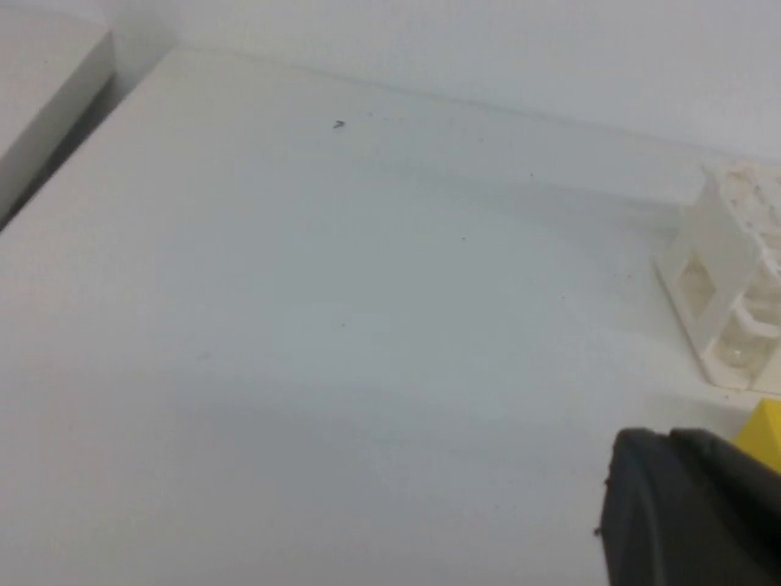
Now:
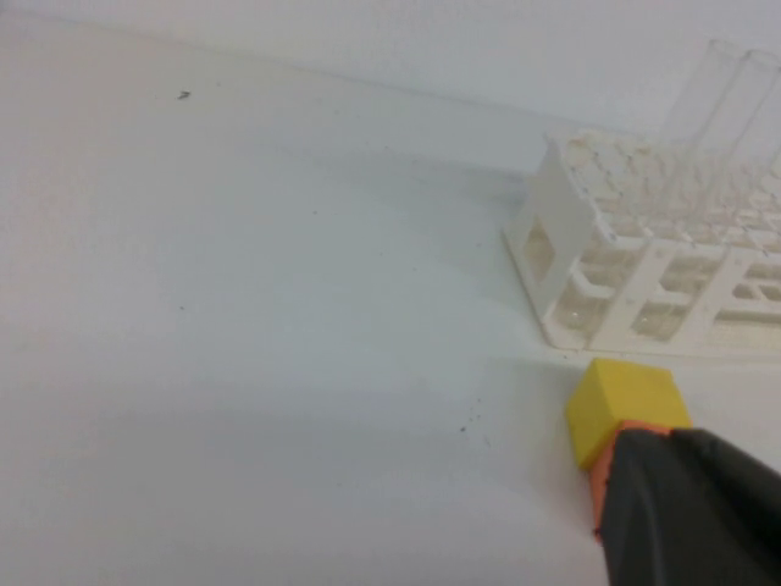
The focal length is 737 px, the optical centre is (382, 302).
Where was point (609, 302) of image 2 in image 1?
[776, 341]
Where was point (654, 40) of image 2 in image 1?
out of view
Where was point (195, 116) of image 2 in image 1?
[348, 147]
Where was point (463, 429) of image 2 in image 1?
hidden
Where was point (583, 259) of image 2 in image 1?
[747, 295]
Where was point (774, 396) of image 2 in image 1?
out of view
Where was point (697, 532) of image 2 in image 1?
on the gripper
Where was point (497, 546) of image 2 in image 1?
hidden
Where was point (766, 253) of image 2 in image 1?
out of view
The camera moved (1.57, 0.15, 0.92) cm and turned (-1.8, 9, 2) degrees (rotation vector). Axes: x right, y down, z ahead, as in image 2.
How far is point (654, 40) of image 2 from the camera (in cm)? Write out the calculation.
Same point in image 1: out of view, so can't triangulate
Depth ~ 56.2 cm
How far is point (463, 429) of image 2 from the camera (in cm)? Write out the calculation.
Same point in image 1: hidden, so can't triangulate
Depth ~ 30.2 cm
